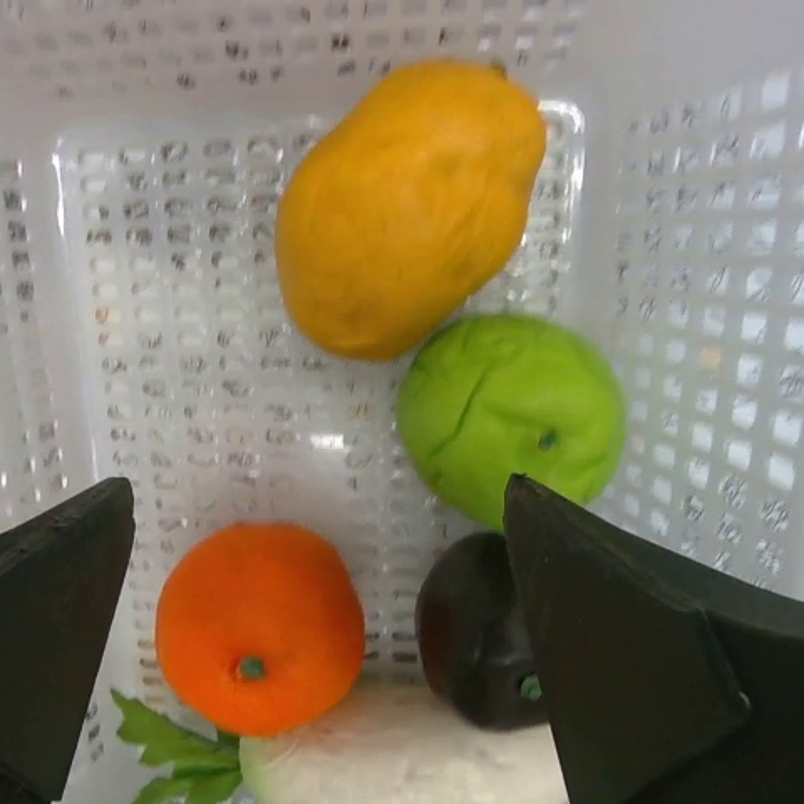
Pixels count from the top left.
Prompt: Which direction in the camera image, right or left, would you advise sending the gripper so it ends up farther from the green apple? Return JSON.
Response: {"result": "left"}

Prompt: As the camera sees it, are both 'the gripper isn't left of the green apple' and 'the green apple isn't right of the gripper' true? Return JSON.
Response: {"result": "no"}

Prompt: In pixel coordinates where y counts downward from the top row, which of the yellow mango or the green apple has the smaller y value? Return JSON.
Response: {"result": "the yellow mango"}

